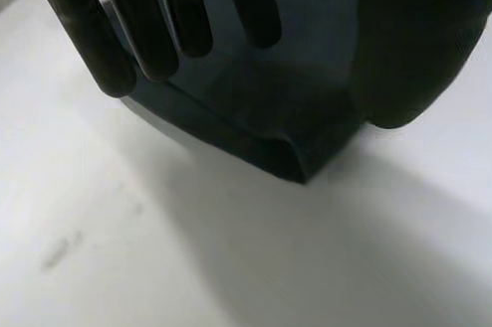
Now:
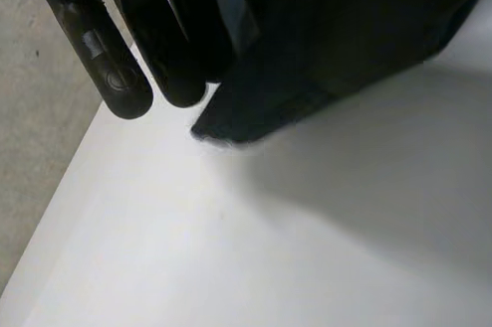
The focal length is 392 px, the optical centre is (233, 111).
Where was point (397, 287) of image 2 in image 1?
[112, 98]
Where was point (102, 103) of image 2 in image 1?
[9, 6]
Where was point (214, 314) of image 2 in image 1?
[35, 113]
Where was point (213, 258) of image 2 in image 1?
[46, 92]
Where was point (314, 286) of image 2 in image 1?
[84, 99]
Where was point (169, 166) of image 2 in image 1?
[42, 50]
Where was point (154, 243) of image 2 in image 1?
[15, 87]
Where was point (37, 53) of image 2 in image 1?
out of view
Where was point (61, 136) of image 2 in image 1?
out of view
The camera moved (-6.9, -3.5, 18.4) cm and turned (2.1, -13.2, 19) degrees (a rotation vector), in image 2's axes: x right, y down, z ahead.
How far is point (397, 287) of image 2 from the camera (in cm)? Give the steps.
In image 1: (112, 98)
Lens distortion: small
With the camera's turn undone = (112, 98) rotated by (-2.1, 13.2, -19) degrees = (209, 136)
Shift in x = 209 − 397 = -188 px
Pixels from centre = 209 − 233 = -24 px
Depth = (focal length × move right − pixels from centre × move ahead) / shift = (392 × (-6.9) − (-24) × 18.4) / (-188) = (-2704.8 − (-441.6)) / (-188) = -2263.2 / (-188) = 12.0 cm
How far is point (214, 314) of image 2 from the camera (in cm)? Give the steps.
In image 1: (35, 113)
Lens distortion: small
With the camera's turn undone = (35, 113) rotated by (-2.1, 13.2, -19) degrees = (149, 172)
Shift in y = 172 − 314 = -142 px
Pixels from centre = 172 − 111 = 61 px
Depth = (focal length × move down − pixels from centre × move ahead) / shift = (392 × (-3.5) − 61 × 18.4) / (-142) = (-1372 − 1122.4) / (-142) = -2494.4 / (-142) = 17.6 cm
